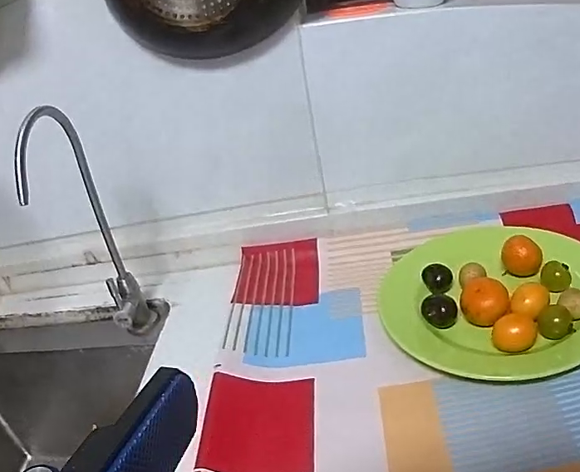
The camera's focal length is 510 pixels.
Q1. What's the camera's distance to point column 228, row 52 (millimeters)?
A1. The camera is 485mm from point column 228, row 52.

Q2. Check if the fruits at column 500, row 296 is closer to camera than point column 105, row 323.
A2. yep

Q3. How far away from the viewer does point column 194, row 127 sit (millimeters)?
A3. About 537mm.

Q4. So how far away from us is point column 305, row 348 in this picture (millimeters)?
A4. The camera is 434mm from point column 305, row 348.

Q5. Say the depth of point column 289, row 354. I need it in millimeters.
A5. About 432mm from the camera.

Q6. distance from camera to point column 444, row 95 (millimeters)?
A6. It's roughly 495mm from the lens.

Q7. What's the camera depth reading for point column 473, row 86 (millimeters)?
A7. Roughly 487mm.

